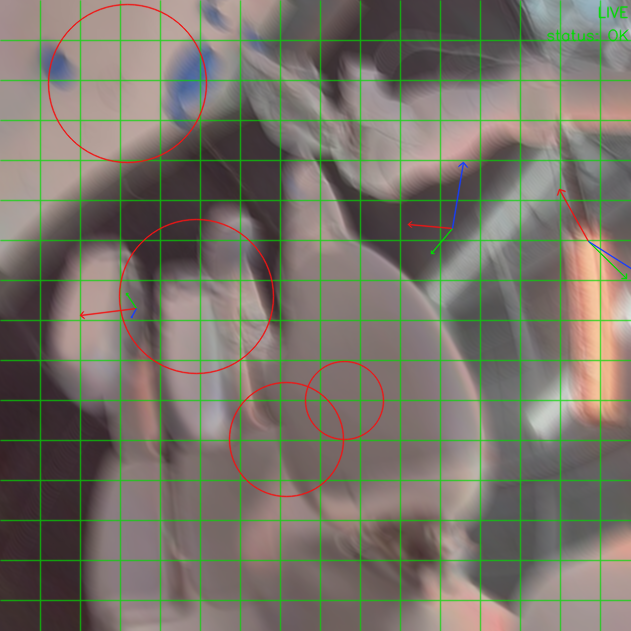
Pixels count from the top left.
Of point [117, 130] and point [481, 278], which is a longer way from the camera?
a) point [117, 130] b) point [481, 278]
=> b
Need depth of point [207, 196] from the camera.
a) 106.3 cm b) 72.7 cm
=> b
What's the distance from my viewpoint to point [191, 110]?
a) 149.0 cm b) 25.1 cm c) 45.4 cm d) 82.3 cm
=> b
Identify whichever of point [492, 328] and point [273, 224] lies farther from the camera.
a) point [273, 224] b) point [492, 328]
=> b
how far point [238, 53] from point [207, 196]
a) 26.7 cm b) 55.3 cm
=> b
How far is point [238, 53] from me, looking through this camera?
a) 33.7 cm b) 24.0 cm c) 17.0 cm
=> b
